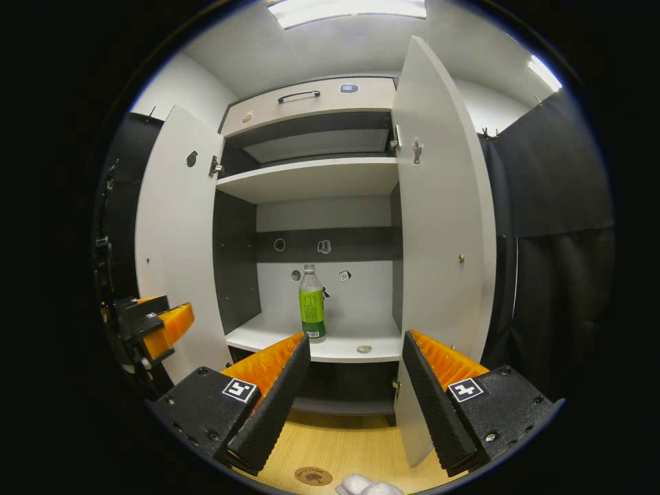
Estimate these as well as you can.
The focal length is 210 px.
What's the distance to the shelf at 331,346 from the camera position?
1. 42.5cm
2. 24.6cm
1. 42.5cm
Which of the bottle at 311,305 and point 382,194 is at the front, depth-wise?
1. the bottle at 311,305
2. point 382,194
1. the bottle at 311,305
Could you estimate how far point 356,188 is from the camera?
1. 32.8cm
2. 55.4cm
2. 55.4cm
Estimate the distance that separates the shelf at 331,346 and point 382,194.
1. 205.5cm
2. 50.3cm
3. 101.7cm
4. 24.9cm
2. 50.3cm
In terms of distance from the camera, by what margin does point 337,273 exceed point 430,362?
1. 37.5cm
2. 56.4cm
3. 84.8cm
2. 56.4cm
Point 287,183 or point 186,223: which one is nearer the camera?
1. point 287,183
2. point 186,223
2. point 186,223
